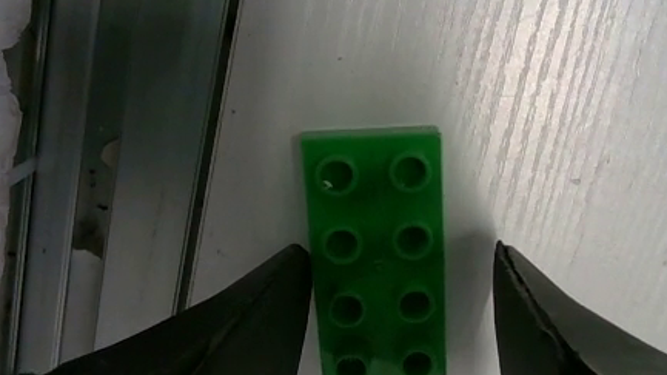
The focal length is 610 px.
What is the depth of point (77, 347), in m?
0.15
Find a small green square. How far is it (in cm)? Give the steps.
Position in the image: (372, 181)
Edges: (313, 259), (443, 253)
Span in pixels = √((443 − 313)² + (259 − 253)²) = 130 px
Actual span ≈ 3.0 cm
Depth = focal length × actual span ÷ span in pixels = 610 × 3.0 ÷ 130 = 14.1 cm
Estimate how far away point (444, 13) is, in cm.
13.6
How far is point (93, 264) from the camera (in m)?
0.15
